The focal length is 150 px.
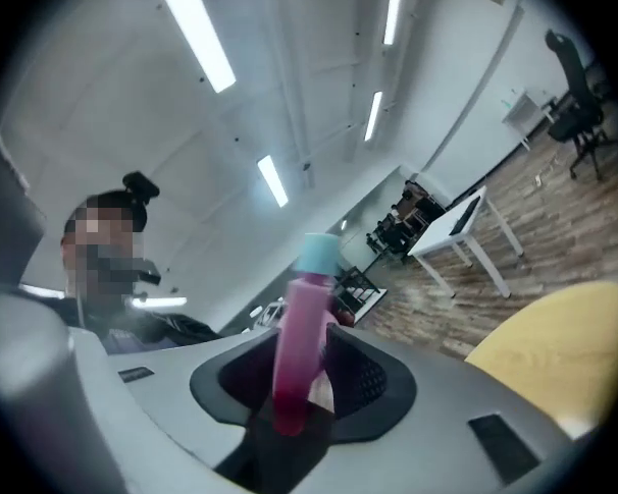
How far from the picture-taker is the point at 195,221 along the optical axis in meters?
3.04

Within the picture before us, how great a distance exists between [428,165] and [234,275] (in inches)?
291.46

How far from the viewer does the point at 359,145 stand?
4391mm

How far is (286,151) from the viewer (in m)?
3.27

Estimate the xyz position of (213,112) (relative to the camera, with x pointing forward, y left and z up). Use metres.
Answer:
(1.732, 1.513, 2.168)

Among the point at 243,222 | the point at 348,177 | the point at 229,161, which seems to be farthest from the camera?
the point at 348,177

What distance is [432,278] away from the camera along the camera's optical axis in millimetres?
2364

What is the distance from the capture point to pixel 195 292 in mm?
4142

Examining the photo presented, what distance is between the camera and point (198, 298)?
4254 millimetres

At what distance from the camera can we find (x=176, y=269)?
3448 mm

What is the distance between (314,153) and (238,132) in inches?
78.10

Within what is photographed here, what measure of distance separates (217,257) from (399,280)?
5.16 m

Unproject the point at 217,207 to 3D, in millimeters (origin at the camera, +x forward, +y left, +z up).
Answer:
(3217, 2137, 934)

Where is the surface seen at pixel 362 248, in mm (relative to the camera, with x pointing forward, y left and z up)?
(5825, -2084, -43)

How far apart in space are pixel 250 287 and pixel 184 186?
3.25m

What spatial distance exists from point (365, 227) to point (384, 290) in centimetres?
271.1

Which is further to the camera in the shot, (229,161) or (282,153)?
(282,153)

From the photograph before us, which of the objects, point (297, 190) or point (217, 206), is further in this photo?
point (297, 190)

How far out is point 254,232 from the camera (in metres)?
4.49

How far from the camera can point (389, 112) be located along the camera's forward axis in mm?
3635

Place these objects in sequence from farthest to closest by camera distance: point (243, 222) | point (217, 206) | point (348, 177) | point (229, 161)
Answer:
point (348, 177), point (243, 222), point (217, 206), point (229, 161)

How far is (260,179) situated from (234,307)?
3776 mm

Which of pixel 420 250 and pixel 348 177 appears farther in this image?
pixel 348 177
